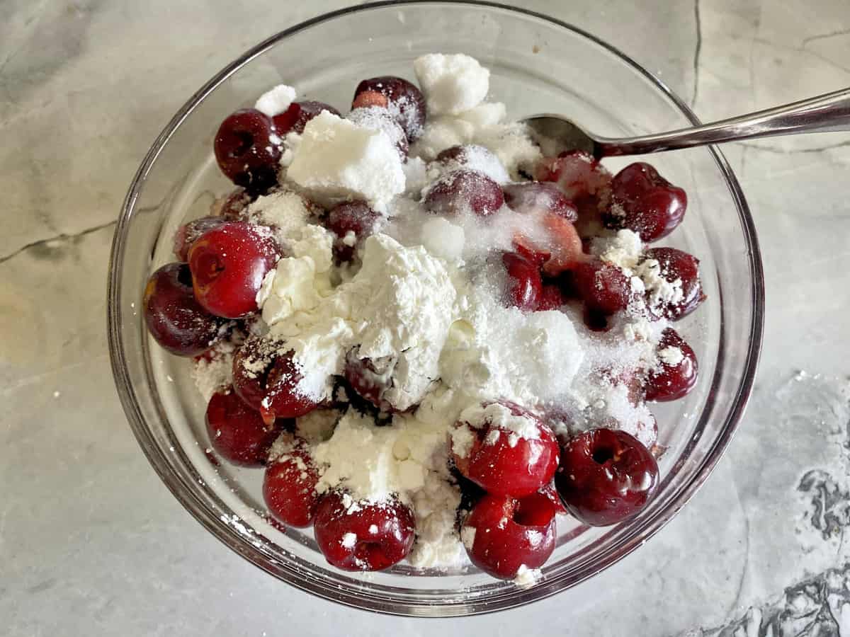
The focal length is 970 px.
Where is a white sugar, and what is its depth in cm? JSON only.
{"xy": [346, 163], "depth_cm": 23.7}
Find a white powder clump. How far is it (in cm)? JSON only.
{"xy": [375, 322], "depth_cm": 22.5}
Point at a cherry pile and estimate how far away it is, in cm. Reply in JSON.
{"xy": [535, 284], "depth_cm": 23.8}
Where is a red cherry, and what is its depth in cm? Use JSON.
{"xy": [505, 451], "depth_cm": 21.5}
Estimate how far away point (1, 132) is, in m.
0.293
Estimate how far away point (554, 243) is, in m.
0.251
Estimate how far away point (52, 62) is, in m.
0.298
